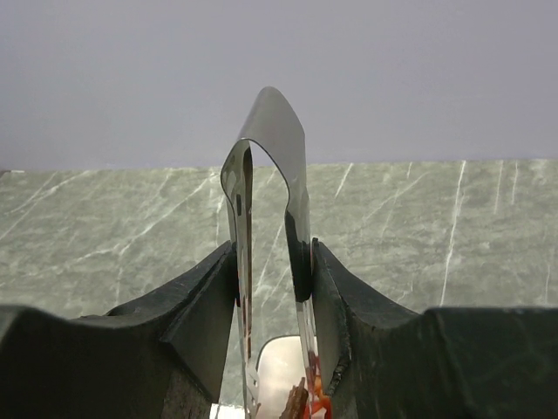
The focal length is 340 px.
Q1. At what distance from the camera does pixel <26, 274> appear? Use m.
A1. Roughly 0.470 m.

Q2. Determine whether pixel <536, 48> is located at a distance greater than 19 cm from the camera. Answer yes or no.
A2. Yes.

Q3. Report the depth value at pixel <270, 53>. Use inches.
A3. About 15.4 in.

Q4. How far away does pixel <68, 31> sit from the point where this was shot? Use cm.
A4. 40.3 cm or so.

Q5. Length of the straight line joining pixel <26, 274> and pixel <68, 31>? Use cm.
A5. Just about 32.5 cm.

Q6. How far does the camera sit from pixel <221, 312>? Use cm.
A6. Its depth is about 11.4 cm.

